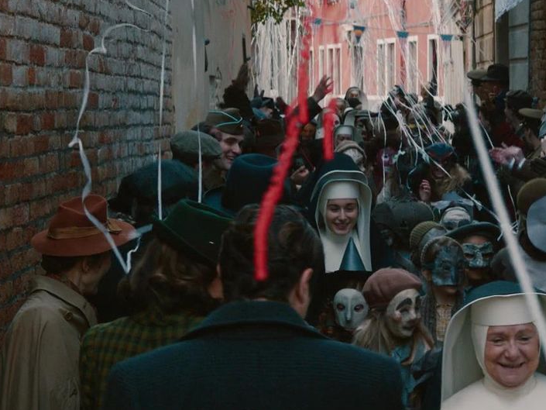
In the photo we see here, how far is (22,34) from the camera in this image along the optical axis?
6031 mm

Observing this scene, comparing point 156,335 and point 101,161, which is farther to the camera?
point 101,161

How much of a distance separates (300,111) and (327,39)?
26.1 m

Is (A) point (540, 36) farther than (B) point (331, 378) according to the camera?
Yes

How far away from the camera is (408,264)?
250 inches

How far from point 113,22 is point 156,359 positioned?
6.02 meters

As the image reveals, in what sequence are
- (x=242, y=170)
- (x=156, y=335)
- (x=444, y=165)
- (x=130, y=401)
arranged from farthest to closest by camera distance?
(x=444, y=165) > (x=242, y=170) > (x=156, y=335) > (x=130, y=401)

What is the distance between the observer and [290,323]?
3012 millimetres

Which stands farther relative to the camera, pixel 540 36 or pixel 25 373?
pixel 540 36

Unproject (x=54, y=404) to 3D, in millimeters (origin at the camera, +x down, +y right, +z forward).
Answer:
(596, -650, 4372)

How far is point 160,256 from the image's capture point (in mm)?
4124

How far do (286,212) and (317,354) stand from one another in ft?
1.37

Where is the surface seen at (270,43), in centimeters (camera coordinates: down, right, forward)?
(-327, -4, 2937)

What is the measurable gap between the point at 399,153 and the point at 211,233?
7.35 m

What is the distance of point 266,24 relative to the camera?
28691mm

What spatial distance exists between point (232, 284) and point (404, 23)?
80.3 ft

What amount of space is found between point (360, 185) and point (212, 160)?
1.98 m

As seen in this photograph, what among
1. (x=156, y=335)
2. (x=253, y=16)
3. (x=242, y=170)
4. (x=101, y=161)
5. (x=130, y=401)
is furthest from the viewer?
(x=253, y=16)

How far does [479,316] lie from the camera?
376 cm

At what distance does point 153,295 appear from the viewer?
4079 mm

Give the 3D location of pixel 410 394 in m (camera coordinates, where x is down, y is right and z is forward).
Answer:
(0.62, 0.45, 4.72)

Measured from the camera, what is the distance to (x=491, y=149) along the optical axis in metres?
10.9

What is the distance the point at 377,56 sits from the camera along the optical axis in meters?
27.5
